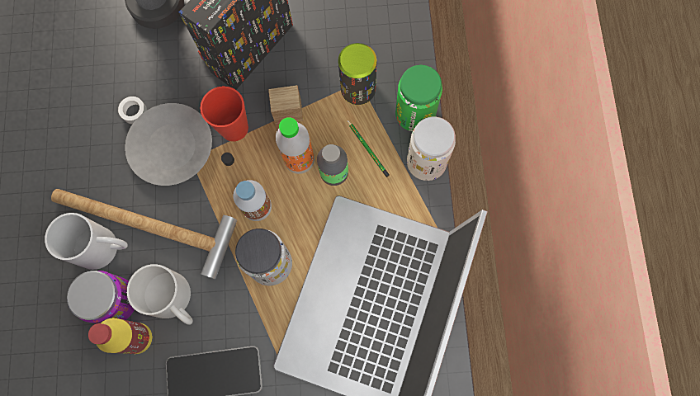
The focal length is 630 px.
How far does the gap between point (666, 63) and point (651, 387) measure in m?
1.327

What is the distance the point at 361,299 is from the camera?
42.49 inches

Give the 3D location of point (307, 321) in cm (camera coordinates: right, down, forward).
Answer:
(-7.2, 20.9, 107.2)

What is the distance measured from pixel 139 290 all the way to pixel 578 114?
0.785 m

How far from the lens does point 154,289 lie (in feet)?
3.612

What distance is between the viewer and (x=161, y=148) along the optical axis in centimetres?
116.8

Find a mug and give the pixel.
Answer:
(159,292)

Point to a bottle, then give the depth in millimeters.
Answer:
[333, 165], 1061 millimeters

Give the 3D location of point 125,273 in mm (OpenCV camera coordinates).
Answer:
(-396, 133, 1114)

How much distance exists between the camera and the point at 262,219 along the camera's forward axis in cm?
112.8

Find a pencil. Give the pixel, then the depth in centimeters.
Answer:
(369,149), 115.3 centimeters

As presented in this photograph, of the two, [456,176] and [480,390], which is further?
[456,176]

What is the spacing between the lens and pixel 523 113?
1.338 m

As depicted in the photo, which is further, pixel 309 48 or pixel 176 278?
pixel 309 48

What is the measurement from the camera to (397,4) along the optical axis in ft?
4.058

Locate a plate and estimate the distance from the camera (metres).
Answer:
[168,144], 1.169 metres

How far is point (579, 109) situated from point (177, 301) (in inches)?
28.47

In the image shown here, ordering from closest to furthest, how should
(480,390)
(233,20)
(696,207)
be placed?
(233,20), (480,390), (696,207)

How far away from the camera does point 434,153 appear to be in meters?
1.011

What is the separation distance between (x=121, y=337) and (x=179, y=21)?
2.052 ft

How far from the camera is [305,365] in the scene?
105.3 cm
